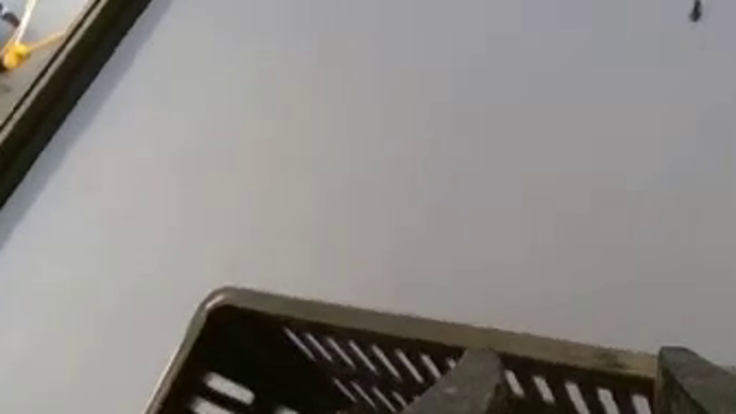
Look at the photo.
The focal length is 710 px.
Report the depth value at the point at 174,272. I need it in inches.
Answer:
11.6 inches
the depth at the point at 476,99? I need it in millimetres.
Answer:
259 millimetres
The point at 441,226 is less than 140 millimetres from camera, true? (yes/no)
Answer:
No
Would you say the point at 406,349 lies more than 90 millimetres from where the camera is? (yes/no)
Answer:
Yes
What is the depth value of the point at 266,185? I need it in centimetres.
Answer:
29.5 centimetres
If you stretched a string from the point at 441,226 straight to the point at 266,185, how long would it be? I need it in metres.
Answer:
0.089 metres
